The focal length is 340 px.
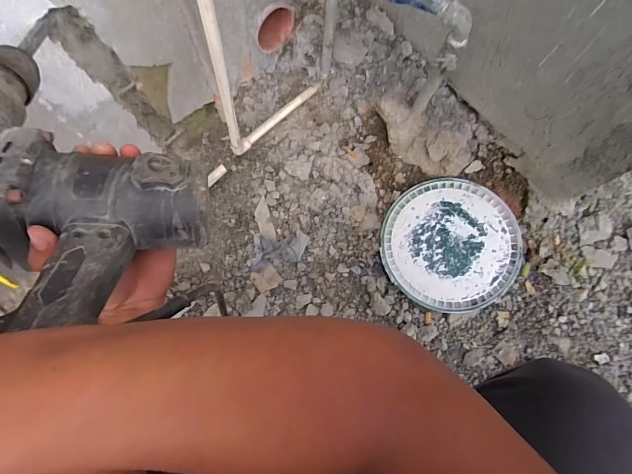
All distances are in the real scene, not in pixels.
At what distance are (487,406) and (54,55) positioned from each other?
64.9cm

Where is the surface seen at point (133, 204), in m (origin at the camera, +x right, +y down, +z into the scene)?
(-0.137, -0.025, 0.255)

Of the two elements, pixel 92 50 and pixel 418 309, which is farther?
pixel 418 309

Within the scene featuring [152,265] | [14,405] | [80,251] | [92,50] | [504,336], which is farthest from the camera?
[504,336]

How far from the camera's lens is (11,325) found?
0.638ft

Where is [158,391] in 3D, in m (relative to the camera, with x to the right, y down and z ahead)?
(-0.072, 0.071, 0.155)

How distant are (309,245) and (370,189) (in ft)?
0.65

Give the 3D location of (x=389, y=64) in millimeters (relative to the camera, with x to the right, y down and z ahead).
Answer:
(169, -395, 780)

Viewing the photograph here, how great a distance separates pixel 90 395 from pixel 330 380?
0.11 m

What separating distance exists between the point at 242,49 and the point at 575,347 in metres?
0.94

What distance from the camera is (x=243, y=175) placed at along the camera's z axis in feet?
2.83

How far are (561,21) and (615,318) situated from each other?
0.59m

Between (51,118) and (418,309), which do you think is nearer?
(51,118)

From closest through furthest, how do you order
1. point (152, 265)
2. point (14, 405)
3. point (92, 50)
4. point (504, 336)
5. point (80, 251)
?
point (14, 405) < point (80, 251) < point (152, 265) < point (92, 50) < point (504, 336)

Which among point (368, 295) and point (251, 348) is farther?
point (368, 295)

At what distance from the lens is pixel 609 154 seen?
1.892ft

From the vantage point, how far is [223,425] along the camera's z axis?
0.15 meters

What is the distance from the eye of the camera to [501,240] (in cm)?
74.4

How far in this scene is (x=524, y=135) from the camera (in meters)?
0.68

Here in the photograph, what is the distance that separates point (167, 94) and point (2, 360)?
643 millimetres

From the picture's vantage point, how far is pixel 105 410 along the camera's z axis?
151 mm

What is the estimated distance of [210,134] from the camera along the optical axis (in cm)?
86.7

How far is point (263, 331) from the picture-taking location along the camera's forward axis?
0.593 feet
